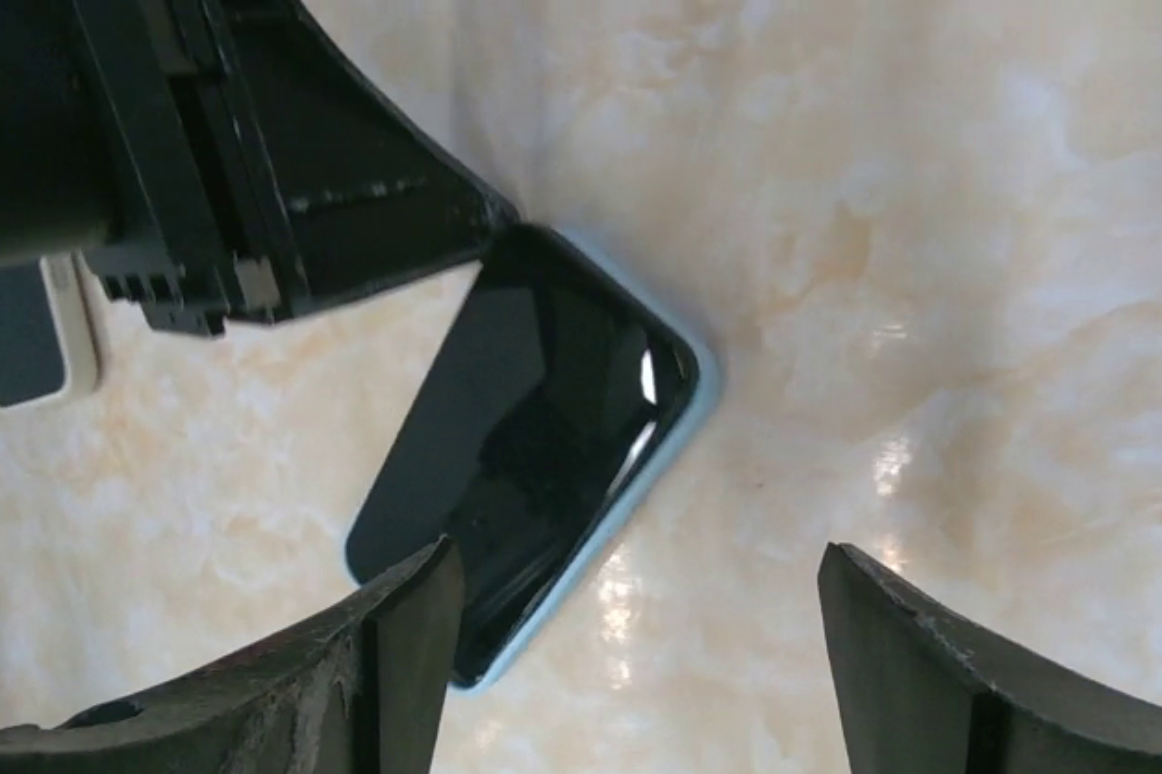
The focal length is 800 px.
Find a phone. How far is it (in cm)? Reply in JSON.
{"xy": [566, 399], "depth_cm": 23.3}
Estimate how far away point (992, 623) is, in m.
0.207
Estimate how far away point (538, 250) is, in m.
0.229
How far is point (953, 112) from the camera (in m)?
0.191
